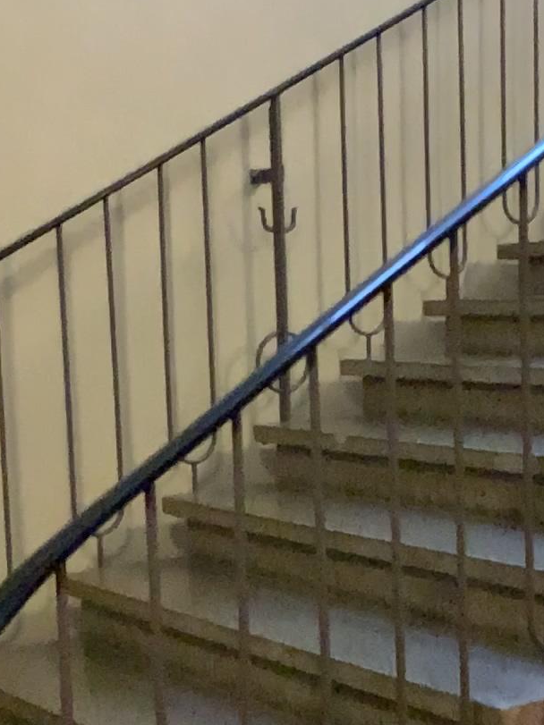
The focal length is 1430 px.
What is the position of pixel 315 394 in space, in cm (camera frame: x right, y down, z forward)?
(13, 9, 410)

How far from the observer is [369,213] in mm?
4362

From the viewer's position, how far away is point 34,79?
3761 millimetres

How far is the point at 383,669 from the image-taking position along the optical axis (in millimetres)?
2787

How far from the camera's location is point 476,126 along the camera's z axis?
459 cm

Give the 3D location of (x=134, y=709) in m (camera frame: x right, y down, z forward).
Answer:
(-0.29, 0.73, 2.98)

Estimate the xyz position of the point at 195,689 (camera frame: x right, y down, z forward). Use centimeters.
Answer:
(-16, 68, 296)

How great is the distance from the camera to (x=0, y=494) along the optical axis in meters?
3.74

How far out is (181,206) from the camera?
4001 mm

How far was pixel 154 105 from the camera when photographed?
13.0ft

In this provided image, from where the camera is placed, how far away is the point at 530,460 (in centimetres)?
296

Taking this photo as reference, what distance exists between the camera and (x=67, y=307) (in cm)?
381
